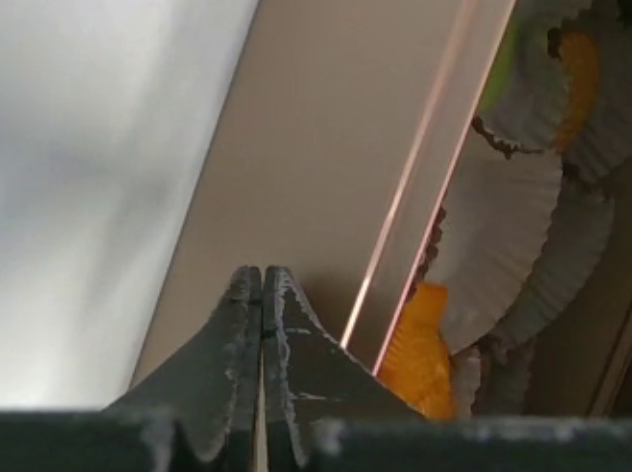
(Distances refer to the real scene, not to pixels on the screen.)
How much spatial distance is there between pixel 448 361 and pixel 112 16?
6.39 inches

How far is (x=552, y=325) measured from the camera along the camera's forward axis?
305 mm

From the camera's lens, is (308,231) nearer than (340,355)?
No

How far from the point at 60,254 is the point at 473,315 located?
0.152 m

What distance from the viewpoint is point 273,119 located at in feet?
0.526

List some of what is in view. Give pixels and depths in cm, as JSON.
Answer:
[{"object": "orange cookie", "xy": [421, 352], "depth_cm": 23.6}]

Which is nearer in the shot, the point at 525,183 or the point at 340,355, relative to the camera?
the point at 340,355

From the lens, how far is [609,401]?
28.6 cm

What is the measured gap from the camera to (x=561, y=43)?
24.4 cm

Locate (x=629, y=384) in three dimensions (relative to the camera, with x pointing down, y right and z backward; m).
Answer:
(0.053, 0.113, -0.280)

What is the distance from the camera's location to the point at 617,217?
294mm

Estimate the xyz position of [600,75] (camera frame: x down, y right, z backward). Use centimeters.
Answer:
(-6.0, 10.5, -28.1)

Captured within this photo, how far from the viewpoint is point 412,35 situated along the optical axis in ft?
0.466

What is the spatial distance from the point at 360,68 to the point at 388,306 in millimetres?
47

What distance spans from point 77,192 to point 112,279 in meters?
0.024

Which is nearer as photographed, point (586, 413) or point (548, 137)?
point (548, 137)

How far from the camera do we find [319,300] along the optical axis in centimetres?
14.8

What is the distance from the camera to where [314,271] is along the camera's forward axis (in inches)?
5.91
